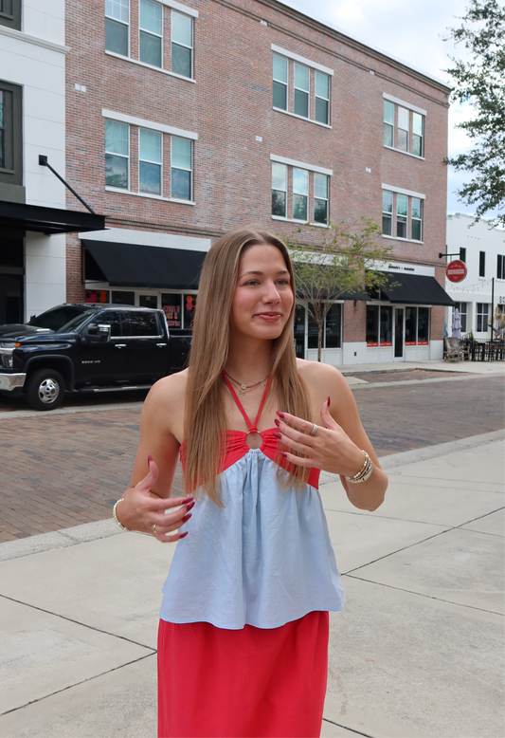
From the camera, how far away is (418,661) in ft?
11.3

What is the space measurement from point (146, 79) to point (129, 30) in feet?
4.31

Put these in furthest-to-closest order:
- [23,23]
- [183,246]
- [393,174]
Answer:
[393,174] → [183,246] → [23,23]

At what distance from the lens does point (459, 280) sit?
27.9 m

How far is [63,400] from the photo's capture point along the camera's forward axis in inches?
581

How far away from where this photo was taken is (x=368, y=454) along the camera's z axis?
204 centimetres

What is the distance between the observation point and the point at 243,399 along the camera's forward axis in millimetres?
2004

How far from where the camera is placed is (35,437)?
10078 mm

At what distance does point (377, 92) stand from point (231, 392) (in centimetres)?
2956

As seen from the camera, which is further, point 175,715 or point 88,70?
point 88,70

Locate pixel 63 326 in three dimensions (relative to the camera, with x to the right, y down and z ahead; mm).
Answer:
(-3726, -829, 13867)

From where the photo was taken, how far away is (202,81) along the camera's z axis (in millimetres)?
21703

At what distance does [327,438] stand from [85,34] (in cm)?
1979

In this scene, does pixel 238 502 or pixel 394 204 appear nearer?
pixel 238 502

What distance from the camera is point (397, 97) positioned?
2994cm

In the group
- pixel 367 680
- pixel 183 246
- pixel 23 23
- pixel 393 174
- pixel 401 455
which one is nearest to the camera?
pixel 367 680

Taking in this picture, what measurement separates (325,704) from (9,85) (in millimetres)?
17591

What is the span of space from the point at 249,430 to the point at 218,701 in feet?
2.32

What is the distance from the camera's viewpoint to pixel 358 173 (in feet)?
91.6

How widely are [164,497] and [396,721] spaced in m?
1.60

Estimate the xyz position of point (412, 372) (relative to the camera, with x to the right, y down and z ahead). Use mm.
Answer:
(5914, 122, 26047)

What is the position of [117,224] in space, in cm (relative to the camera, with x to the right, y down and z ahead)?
(-378, -403, 1969)

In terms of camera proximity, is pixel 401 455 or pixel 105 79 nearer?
pixel 401 455
